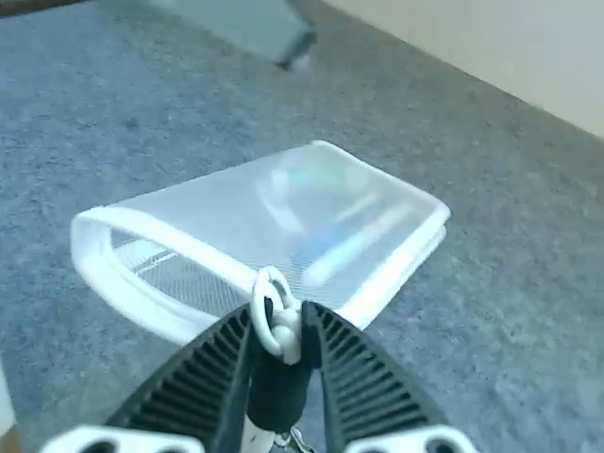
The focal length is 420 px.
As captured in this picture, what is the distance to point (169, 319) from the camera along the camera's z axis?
145 mm

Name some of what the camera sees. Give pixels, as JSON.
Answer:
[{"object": "white zipper pull ring", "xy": [275, 312]}]

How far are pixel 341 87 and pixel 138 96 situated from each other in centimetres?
20.1

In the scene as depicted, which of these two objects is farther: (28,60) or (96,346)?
(28,60)

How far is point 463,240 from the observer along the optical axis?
307mm

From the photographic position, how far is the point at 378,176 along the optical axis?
33.3 centimetres

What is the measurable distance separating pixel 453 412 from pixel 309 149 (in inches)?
8.66

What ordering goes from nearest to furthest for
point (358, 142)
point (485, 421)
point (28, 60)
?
point (485, 421), point (358, 142), point (28, 60)

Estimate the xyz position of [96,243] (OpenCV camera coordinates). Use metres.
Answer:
(-0.079, 0.006, 0.156)

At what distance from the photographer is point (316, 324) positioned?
11.5 centimetres

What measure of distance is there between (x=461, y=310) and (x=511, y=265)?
5.9 cm

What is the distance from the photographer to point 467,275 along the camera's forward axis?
0.284m

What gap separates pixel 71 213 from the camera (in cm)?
29.2

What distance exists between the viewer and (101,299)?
9.79 inches

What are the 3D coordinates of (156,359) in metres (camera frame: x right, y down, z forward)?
(-0.083, 0.070, 0.226)

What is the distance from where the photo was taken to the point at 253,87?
43.5 cm

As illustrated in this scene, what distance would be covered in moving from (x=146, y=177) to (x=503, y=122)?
0.338m

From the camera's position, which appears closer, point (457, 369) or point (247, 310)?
point (247, 310)
